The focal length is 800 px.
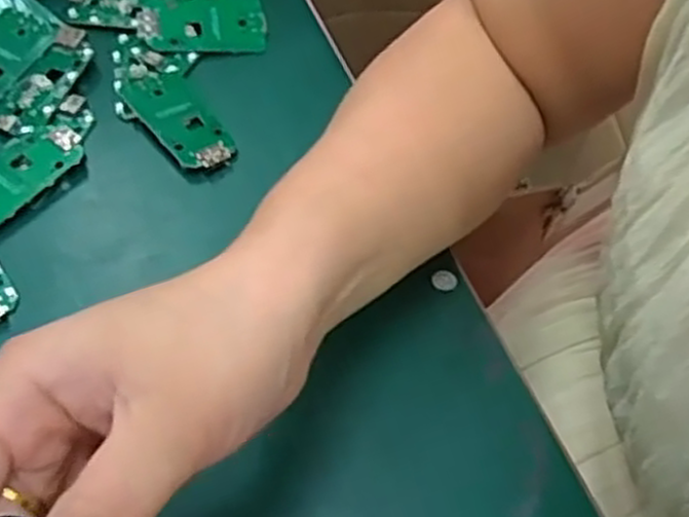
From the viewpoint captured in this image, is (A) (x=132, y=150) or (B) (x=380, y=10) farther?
(B) (x=380, y=10)

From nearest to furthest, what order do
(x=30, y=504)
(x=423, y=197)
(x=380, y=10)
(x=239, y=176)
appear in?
(x=30, y=504), (x=423, y=197), (x=239, y=176), (x=380, y=10)

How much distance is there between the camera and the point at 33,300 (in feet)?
1.048

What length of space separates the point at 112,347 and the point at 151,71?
231mm

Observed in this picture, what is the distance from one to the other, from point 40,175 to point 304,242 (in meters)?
0.169

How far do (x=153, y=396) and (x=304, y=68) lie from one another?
0.252 metres

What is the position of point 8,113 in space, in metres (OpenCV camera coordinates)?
(-0.158, -0.068, 0.373)

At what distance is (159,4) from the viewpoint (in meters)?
0.406

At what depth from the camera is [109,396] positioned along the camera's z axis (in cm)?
19.5

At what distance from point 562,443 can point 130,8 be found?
0.983 ft

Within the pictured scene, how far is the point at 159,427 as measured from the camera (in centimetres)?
18.7

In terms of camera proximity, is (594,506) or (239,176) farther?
(239,176)

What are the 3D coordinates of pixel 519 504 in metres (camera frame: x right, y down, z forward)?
(0.064, 0.089, 0.290)

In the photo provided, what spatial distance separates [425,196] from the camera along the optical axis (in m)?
0.282

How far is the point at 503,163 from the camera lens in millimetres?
318

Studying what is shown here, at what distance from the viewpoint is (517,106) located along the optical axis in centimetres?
32.0

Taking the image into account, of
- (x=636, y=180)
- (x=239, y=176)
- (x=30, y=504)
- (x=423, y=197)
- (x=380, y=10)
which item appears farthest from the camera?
(x=380, y=10)

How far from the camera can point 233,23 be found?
1.342 feet

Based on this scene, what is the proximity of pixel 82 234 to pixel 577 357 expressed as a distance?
8.53 inches

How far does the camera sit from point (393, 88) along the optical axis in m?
0.316

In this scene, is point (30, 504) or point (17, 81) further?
point (17, 81)

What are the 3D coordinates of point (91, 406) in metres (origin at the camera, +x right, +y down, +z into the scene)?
(-0.063, 0.037, 0.196)

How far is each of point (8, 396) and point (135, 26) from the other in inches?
10.37
